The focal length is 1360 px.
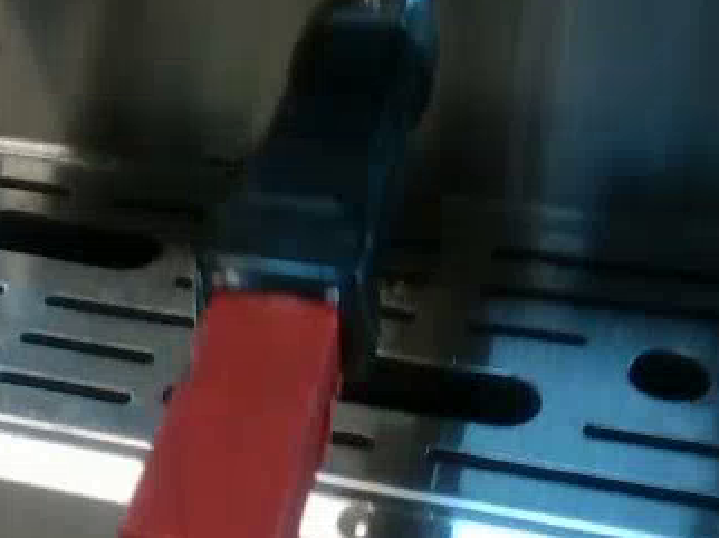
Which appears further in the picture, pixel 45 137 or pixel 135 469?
pixel 45 137

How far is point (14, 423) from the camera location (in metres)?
0.32

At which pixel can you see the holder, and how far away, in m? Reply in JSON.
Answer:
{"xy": [282, 257], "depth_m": 0.202}

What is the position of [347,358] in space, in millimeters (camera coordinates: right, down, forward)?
(-2, 13, 206)

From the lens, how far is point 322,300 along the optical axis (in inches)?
7.90

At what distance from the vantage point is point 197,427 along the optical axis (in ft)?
0.59

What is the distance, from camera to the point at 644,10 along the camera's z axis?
349 millimetres

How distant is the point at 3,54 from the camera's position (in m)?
0.40

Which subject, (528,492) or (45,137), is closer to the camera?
(528,492)

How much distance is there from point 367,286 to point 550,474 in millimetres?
118

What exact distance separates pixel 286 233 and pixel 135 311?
15.7 centimetres

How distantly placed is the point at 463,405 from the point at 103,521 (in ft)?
0.30

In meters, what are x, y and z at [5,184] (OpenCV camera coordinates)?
(-0.104, -0.025, 0.399)

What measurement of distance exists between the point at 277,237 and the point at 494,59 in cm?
17.3

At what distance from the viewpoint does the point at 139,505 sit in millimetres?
171

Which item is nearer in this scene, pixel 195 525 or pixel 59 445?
pixel 195 525

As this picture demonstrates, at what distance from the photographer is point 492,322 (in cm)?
35.0

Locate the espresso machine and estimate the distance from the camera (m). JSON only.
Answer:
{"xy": [70, 12], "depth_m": 0.386}

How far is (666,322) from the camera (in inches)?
13.76
